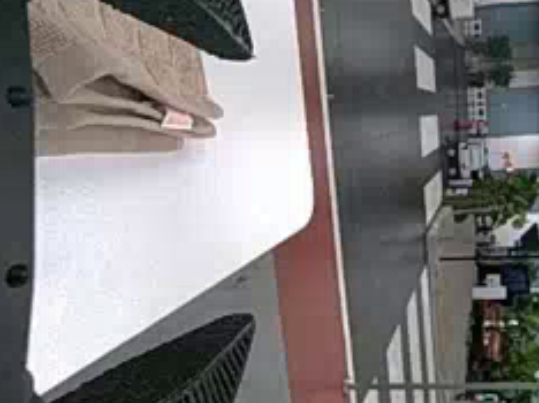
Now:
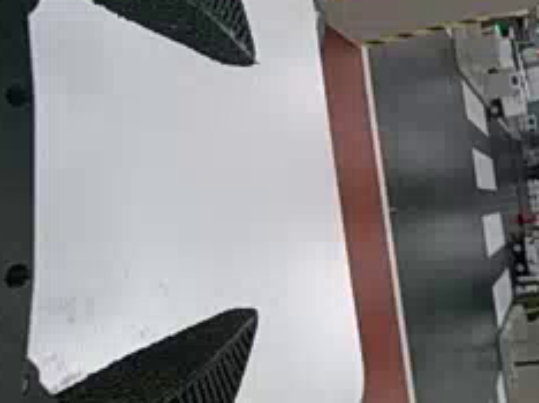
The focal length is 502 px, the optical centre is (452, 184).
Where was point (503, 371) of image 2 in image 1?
[428, 265]
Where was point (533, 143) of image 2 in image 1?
[476, 50]
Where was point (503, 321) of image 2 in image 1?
[431, 219]
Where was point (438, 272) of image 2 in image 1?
[373, 165]
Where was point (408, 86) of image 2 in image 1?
out of view
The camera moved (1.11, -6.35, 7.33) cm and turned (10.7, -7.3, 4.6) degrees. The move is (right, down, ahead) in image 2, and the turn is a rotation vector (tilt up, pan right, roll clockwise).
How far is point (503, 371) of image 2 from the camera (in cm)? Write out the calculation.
In image 1: (428, 265)
Lens distortion: small
Corrected for the turn = (428, 265) rotated by (-10.7, 7.3, -4.6) degrees = (503, 365)
Shift in y = 365 - 371 = -6 px, too small to triangulate
Depth ≈ 632.6 cm
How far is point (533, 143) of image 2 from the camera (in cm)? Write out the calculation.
In image 1: (476, 50)
Lens distortion: small
Corrected for the turn = (476, 50) rotated by (-10.7, 7.3, -4.6) degrees = (532, 142)
Shift in x = 532 - 533 = -1 px, too small to triangulate
Depth ≈ 1227.3 cm
